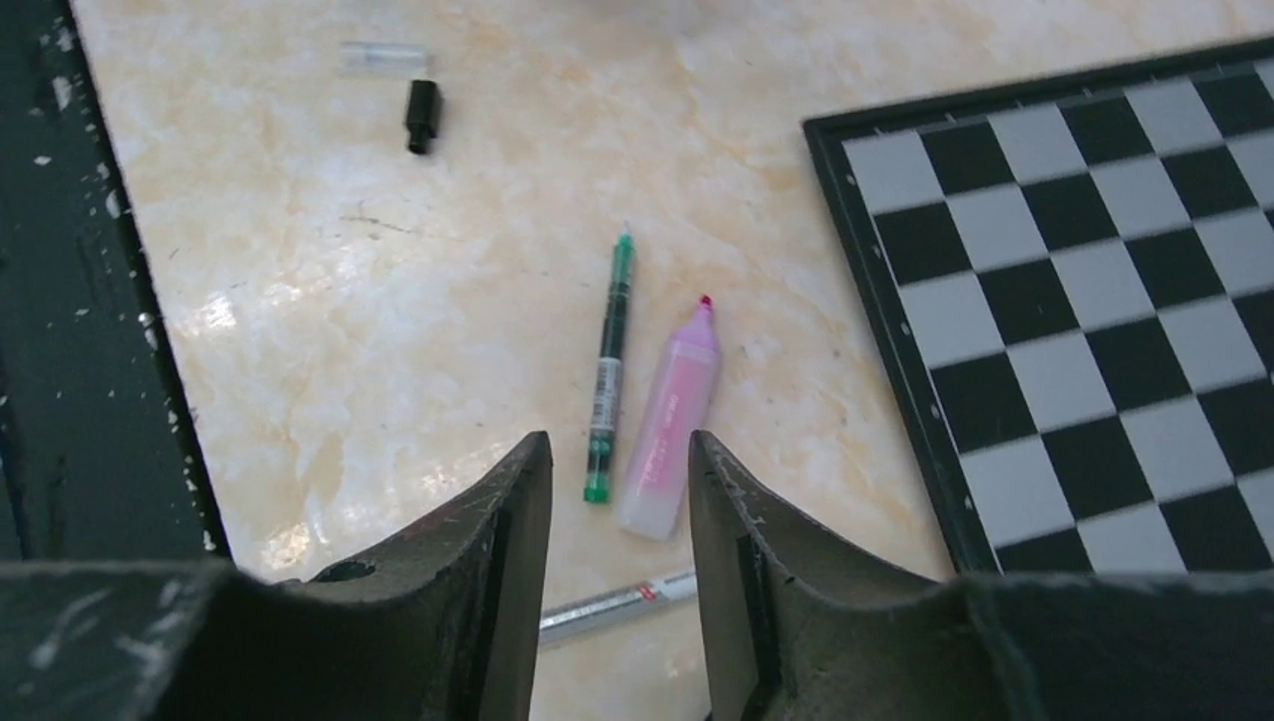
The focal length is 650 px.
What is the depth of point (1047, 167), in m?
0.291
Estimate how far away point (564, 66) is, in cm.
31.7
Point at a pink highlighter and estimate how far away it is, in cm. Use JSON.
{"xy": [687, 374], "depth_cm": 26.5}
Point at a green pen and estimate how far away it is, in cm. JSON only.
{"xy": [607, 386], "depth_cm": 26.6}
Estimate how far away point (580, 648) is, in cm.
24.8
